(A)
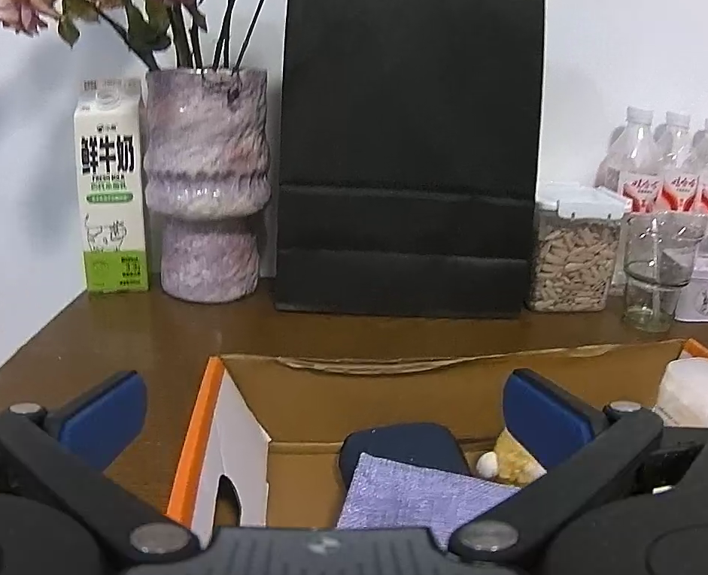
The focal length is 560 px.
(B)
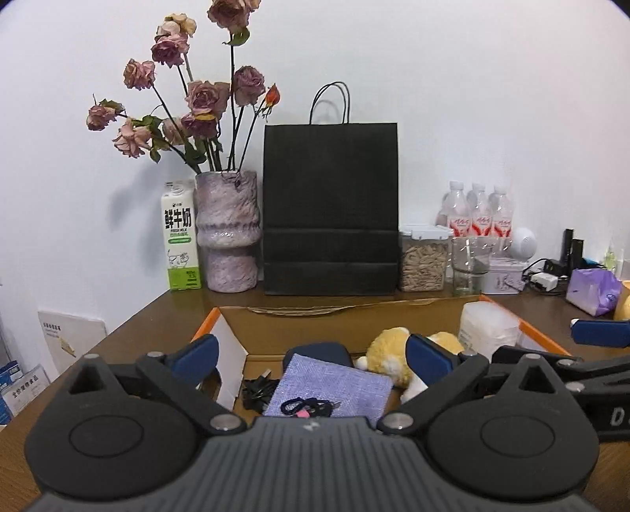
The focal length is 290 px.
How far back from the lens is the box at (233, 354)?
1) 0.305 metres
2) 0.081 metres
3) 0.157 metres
1
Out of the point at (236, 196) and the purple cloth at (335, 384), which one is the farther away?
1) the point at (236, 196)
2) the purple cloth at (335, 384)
1
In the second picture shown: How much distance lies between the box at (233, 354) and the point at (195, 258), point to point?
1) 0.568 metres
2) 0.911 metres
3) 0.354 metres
3
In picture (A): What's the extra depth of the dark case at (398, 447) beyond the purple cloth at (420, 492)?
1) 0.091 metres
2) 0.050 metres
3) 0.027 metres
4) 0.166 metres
2
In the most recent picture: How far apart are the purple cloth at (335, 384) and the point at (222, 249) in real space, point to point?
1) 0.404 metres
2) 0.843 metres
1
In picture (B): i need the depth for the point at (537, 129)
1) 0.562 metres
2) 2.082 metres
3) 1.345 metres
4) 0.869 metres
1
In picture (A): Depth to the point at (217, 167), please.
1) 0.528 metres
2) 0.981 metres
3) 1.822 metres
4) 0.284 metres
1
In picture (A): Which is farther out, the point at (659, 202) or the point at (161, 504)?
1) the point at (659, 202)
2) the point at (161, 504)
1
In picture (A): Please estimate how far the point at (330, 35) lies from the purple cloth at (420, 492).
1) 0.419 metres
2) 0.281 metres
1
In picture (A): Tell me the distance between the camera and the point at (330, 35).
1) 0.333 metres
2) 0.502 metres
2
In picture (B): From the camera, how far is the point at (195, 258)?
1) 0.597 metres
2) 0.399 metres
1
